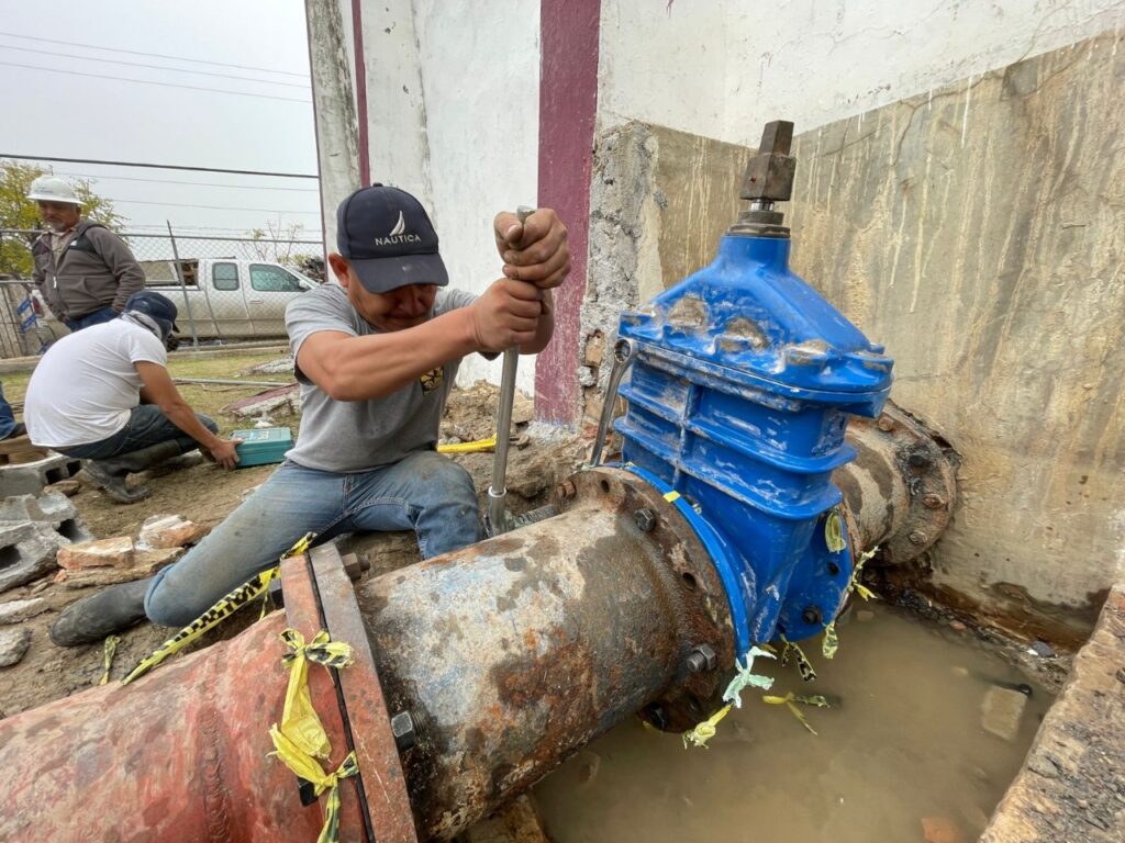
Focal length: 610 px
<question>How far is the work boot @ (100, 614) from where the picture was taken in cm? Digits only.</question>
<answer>139.2</answer>
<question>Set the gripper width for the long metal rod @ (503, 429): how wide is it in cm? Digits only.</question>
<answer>2.6</answer>
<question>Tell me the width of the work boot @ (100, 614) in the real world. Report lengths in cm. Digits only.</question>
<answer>10.1</answer>
